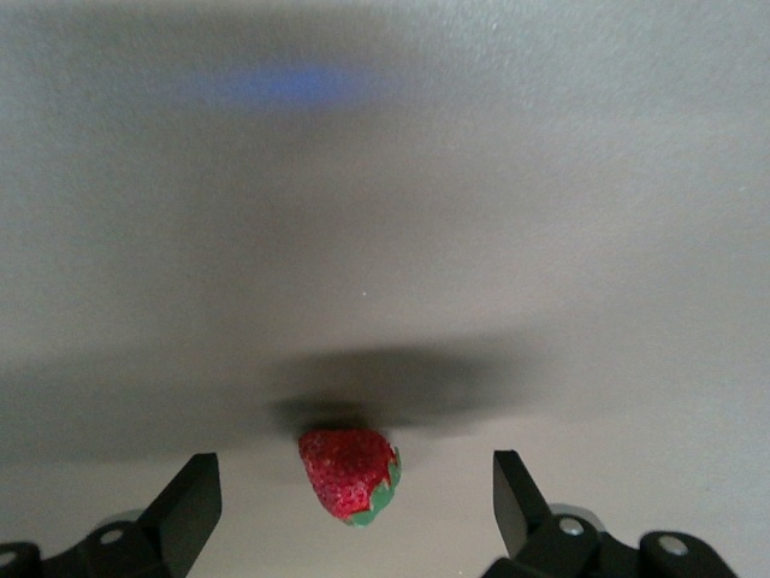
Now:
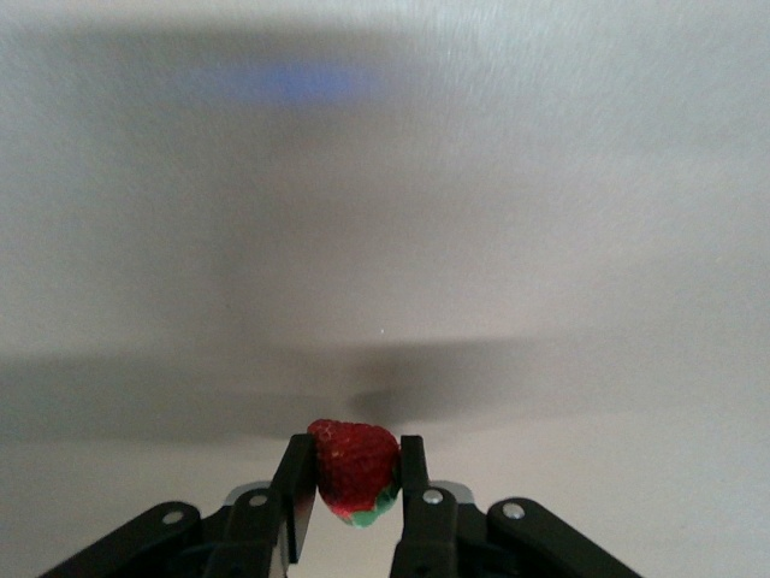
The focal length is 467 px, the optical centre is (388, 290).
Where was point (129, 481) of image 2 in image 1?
[105, 475]
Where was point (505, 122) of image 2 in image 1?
[489, 34]
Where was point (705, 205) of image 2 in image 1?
[728, 123]
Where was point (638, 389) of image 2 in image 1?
[656, 343]
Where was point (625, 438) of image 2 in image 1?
[643, 399]
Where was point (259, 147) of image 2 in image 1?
[202, 84]
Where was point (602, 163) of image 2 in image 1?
[605, 79]
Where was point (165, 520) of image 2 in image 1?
on the gripper
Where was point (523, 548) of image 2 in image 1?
on the gripper
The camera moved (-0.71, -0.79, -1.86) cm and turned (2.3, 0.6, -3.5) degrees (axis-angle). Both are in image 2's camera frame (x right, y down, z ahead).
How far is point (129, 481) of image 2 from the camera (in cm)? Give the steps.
Same point in image 1: (105, 475)
Lens distortion: small
Corrected for the turn = (105, 475) rotated by (-2.3, -0.6, 3.5) degrees = (82, 480)
Shift in x = 82 - 129 = -47 px
Pixels from centre = 82 - 388 = -306 px
Depth = (focal length × move right - pixels from centre × move ahead) / shift = (467 × (-0.71) - (-306) × (-1.86)) / (-47) = (-331.57 - 569.16) / (-47) = -900.73 / (-47) = 19.2 cm
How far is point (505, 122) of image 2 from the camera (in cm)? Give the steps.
Same point in image 1: (489, 34)
Lens distortion: small
Corrected for the turn = (489, 34) rotated by (-2.3, -0.6, 3.5) degrees = (496, 65)
Shift in y = 65 - 122 = -57 px
Pixels from centre = 65 - 290 = -225 px
Depth = (focal length × move down - pixels from centre × move ahead) / shift = (467 × (-0.79) - (-225) × (-1.86)) / (-57) = (-368.93 - 418.5) / (-57) = -787.43 / (-57) = 13.8 cm
